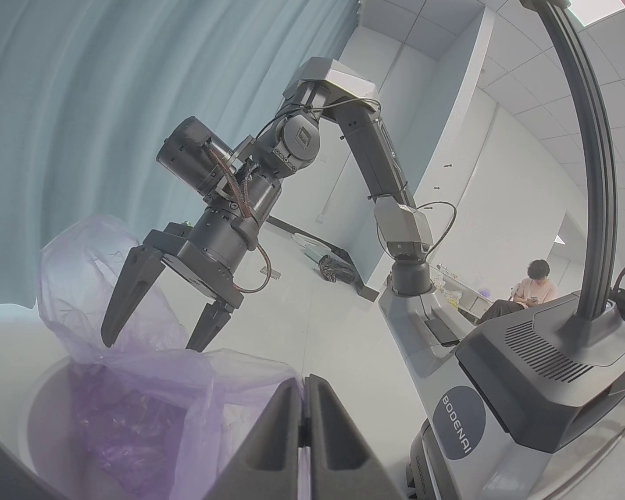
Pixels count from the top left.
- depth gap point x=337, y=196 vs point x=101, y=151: 213 cm
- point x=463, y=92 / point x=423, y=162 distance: 62 cm
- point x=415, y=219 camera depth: 40 cm
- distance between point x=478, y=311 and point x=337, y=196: 225 cm
